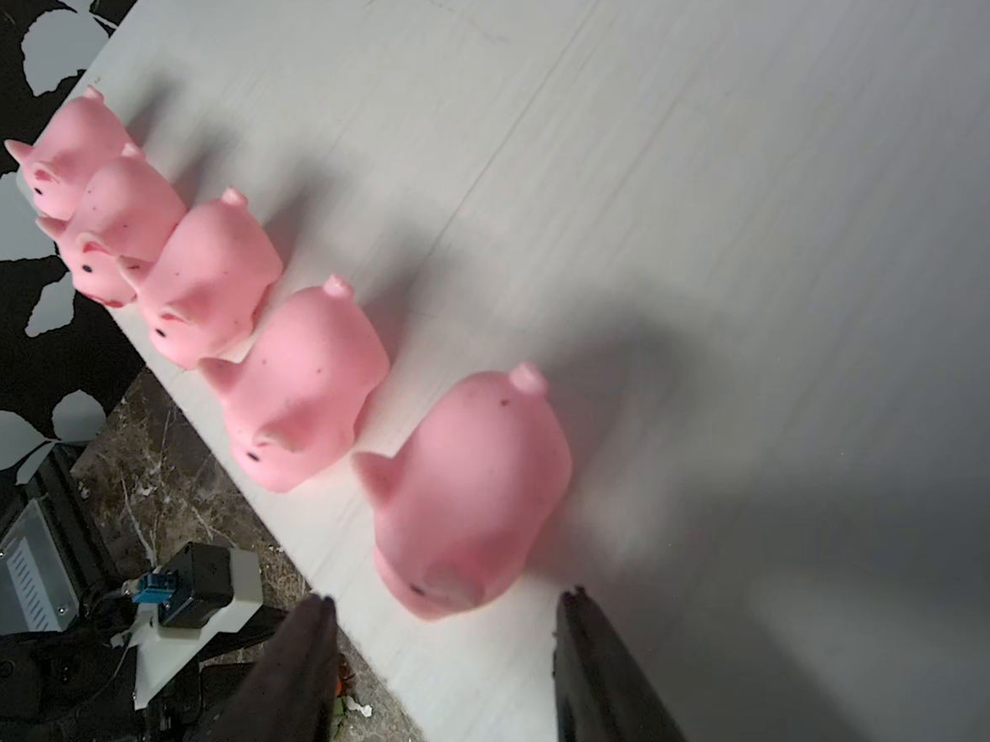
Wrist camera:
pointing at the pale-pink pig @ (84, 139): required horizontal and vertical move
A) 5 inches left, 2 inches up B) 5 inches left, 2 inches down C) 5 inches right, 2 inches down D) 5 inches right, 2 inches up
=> A
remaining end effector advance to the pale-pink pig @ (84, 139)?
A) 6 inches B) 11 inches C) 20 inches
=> A
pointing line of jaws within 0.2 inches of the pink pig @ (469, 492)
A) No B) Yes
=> A
